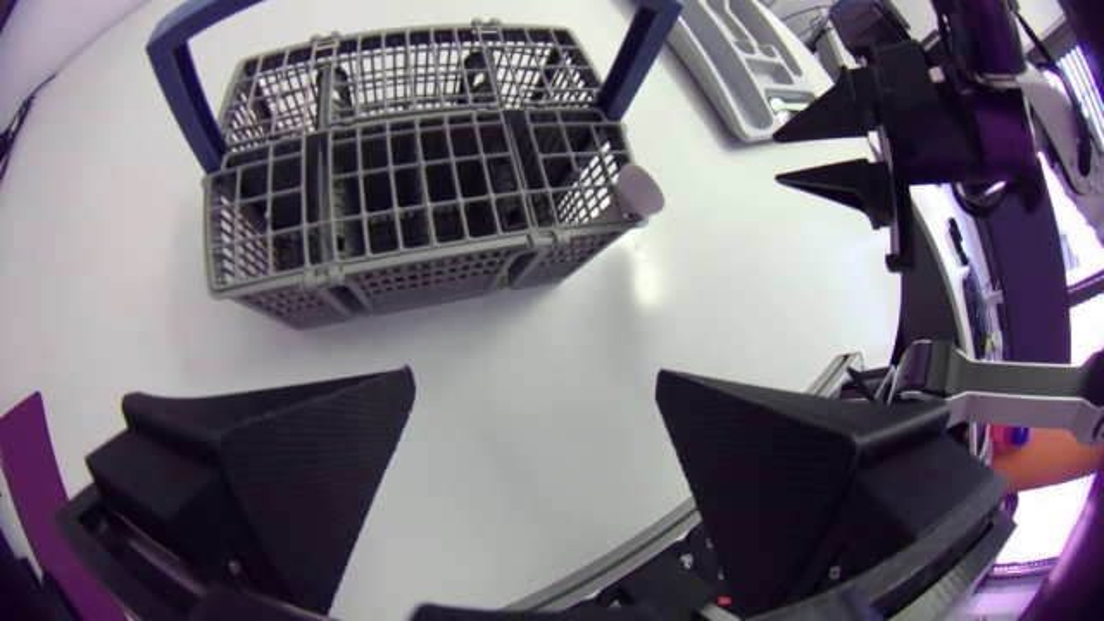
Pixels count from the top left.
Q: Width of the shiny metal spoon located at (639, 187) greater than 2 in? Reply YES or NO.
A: NO.
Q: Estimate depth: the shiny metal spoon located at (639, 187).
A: Around 7 in.
